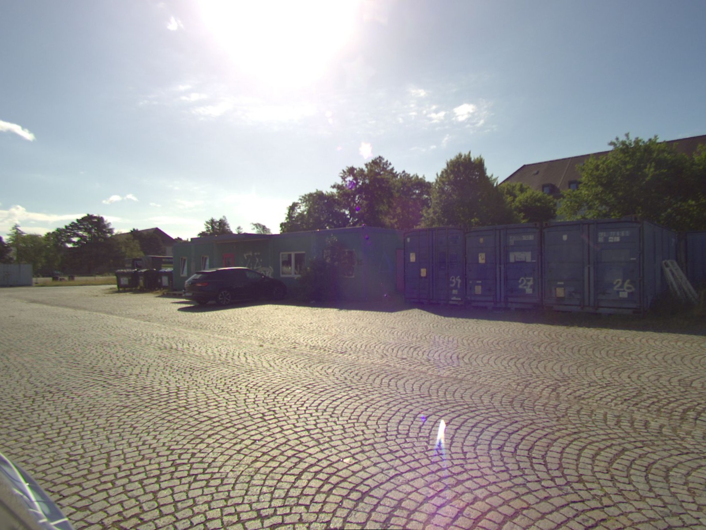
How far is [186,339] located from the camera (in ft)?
31.6

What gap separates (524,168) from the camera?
77089mm

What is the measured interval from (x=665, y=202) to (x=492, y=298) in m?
19.4

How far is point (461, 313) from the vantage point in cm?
1266

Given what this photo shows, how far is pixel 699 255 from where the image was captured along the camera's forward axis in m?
15.6

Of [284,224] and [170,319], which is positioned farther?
[284,224]

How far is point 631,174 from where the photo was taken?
26439mm

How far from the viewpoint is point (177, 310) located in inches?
645

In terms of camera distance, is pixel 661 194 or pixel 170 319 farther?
pixel 661 194

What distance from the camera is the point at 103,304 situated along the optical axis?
2072cm

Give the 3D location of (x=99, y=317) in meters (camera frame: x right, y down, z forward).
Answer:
(-8.00, 1.62, 14.29)

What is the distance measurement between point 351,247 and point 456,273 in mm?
5276

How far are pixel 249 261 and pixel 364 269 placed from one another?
7.72 metres

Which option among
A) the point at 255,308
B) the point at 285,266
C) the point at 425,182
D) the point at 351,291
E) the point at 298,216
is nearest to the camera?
the point at 255,308

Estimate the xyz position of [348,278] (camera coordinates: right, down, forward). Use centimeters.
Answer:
(-16, 57, 1844)

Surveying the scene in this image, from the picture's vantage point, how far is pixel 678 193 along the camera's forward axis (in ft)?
89.8

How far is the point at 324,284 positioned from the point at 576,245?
31.4 ft

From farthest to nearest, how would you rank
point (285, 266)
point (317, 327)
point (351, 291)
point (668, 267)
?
point (285, 266) > point (351, 291) > point (668, 267) > point (317, 327)

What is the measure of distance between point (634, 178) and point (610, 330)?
2205cm

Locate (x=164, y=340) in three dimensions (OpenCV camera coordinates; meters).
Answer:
(-3.89, 1.51, 9.31)

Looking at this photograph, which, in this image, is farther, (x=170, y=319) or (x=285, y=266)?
(x=285, y=266)

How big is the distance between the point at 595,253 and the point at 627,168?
18.6 meters

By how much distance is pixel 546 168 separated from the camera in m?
74.0
